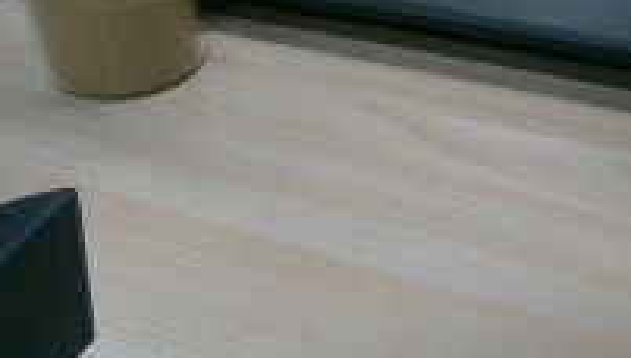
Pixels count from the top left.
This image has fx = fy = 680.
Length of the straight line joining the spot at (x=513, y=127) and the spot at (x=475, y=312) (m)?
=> 0.105 m
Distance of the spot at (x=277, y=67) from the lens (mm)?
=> 332 mm
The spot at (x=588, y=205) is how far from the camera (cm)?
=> 24.0 cm
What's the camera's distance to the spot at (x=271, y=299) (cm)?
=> 21.2 cm
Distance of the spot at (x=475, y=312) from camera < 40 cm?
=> yes
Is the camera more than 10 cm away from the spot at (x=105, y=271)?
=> yes
